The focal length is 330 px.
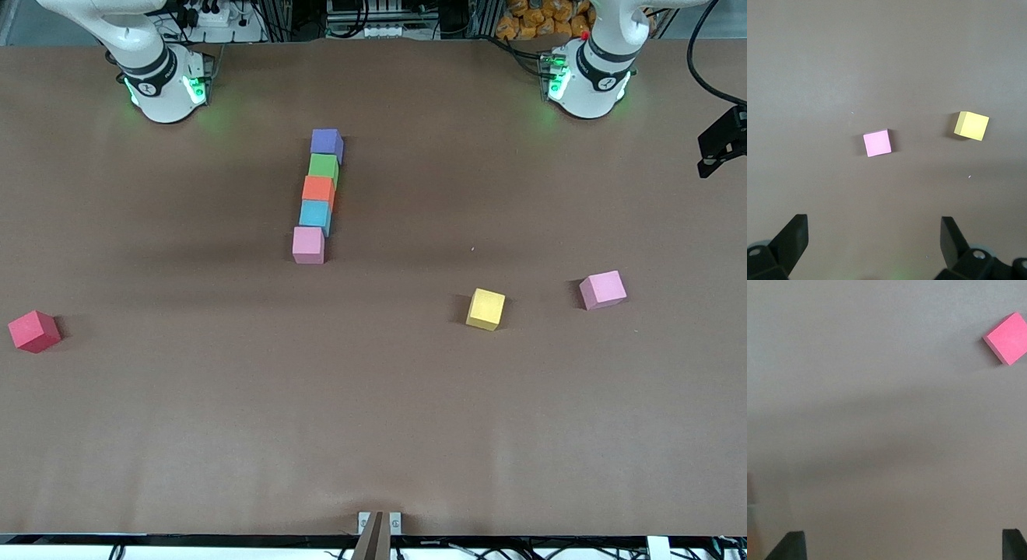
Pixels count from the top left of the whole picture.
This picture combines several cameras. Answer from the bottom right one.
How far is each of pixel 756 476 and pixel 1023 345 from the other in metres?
0.543

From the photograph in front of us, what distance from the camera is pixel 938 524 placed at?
2.110 feet

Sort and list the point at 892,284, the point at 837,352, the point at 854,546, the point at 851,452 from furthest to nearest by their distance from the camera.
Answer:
1. the point at 854,546
2. the point at 851,452
3. the point at 837,352
4. the point at 892,284

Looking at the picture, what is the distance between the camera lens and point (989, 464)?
60.1cm

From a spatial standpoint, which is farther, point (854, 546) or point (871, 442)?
point (854, 546)

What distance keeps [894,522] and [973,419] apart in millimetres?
254

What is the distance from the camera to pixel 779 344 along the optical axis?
609mm

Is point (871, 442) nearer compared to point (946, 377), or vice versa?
point (946, 377)

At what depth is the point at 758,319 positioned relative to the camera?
605mm

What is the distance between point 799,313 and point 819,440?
228 mm

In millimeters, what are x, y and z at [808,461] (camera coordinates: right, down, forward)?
(-146, 78, 653)

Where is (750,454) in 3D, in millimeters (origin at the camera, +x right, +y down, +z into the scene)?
(-257, 65, 667)

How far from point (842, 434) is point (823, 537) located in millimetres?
218

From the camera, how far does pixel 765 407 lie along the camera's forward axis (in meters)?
0.640

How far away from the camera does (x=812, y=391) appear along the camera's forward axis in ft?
2.035

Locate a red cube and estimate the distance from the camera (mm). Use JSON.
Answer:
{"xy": [1011, 338], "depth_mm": 490}

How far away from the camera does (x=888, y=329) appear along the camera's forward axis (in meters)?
0.574

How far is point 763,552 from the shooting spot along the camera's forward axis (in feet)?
2.341
